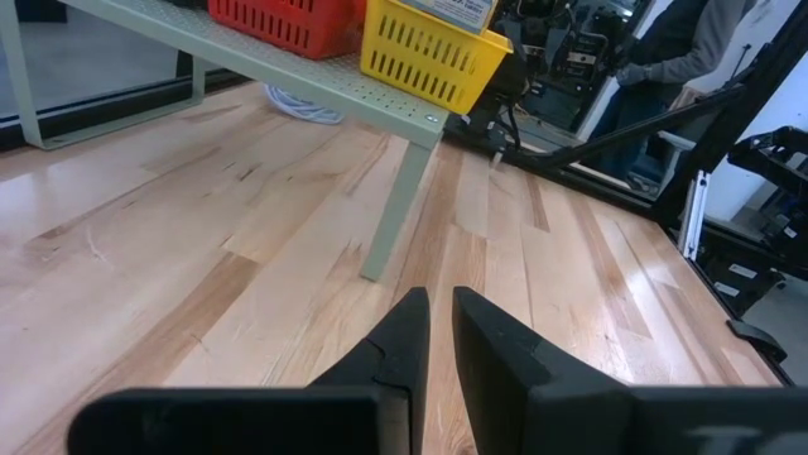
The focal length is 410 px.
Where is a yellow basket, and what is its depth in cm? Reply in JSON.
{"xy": [424, 56], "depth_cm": 29.5}
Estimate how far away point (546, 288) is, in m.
0.412
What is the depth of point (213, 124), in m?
0.478
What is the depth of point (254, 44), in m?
0.290
